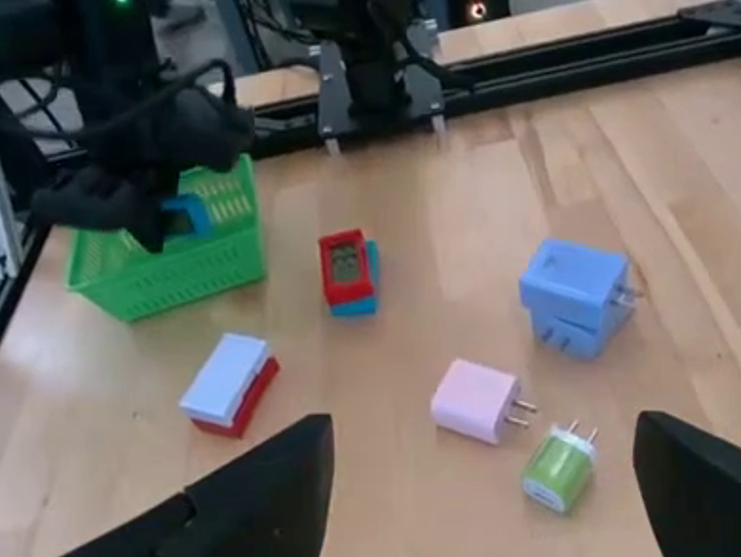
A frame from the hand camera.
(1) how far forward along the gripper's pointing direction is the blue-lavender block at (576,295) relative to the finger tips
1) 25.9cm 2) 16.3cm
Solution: 1)
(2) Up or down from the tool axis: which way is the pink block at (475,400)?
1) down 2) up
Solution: 1)
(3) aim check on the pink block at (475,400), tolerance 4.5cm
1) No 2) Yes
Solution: 1)
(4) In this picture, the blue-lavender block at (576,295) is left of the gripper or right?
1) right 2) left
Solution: 1)
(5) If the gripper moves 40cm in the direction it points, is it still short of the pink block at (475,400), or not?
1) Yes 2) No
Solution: 2)
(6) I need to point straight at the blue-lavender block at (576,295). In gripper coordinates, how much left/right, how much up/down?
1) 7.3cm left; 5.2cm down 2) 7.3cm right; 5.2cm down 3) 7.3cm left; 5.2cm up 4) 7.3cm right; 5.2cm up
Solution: 2)
